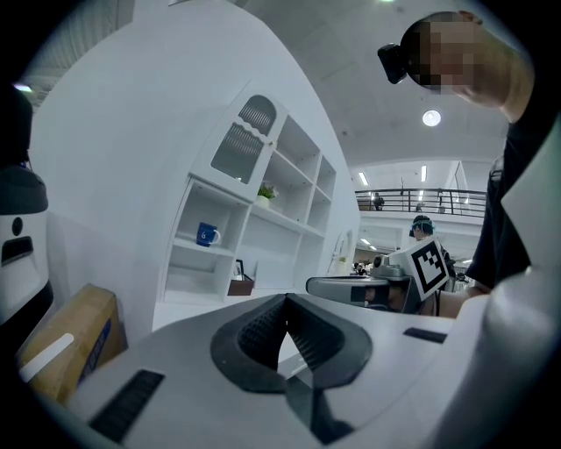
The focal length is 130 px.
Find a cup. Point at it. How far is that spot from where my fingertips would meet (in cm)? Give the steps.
Where the fingertips would meet: pixel (291, 286), depth ≈ 11.0 cm
Cup: pixel (206, 232), depth ≈ 49.5 cm
Ahead = object depth − fingertip depth = 49.5 − 11.0 = 38.5 cm
Right of the fingertips ≈ -31.6 cm
Down from the fingertips ≈ -2.4 cm
Straight-line distance = √(ahead² + right² + down²) = √(38.5² + (-31.6)² + (-2.4)²) = 49.9 cm
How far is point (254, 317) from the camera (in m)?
0.069
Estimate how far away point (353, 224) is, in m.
2.222
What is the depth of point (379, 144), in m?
3.746
